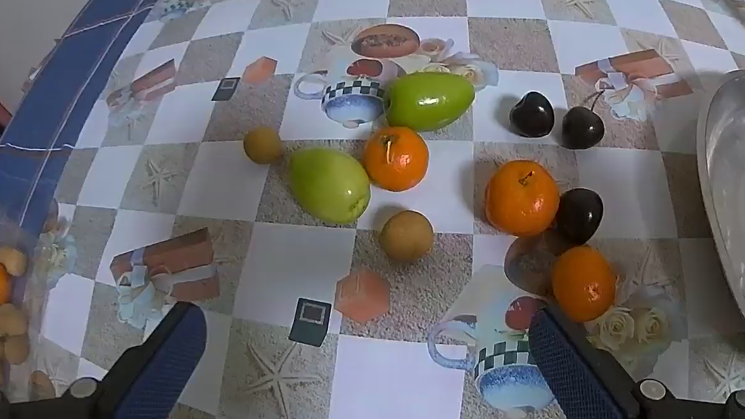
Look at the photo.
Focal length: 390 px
<question>To reach the little brown fruit @ <407, 234> starting at the dark cherry @ <579, 215>, which would be the wrong way to move in the image, right or left?</question>
<answer>right</answer>
<question>If a robot wrongly reported which side of the little brown fruit @ <407, 234> the dark cherry @ <579, 215> is on, what did it report, right or left?</question>
<answer>left</answer>
<question>To move the small orange @ <584, 282> toward the middle of the image, do I slide it left or right?</question>
<answer>left</answer>
<question>Hit the small orange @ <584, 282> from its left side, as seen in the image: would it move toward the picture's middle?</question>
<answer>no</answer>
